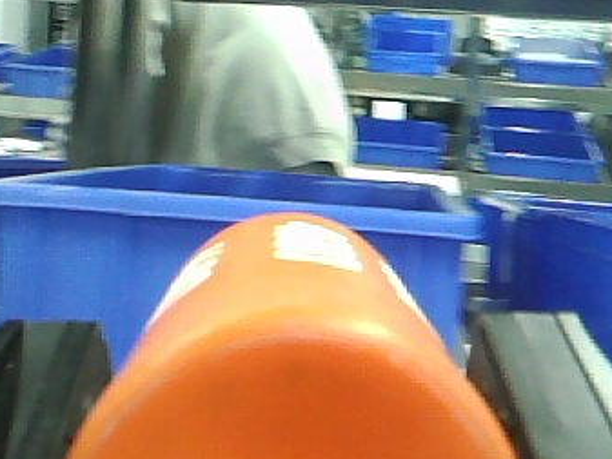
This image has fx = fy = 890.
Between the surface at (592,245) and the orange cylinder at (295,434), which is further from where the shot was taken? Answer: The surface at (592,245).
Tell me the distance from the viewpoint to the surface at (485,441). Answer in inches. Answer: 3.4 in.
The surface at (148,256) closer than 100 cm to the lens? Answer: Yep.
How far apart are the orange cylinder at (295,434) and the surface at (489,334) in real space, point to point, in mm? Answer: 36 mm.
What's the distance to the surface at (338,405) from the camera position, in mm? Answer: 86 mm.
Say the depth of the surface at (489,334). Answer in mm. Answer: 113 mm.
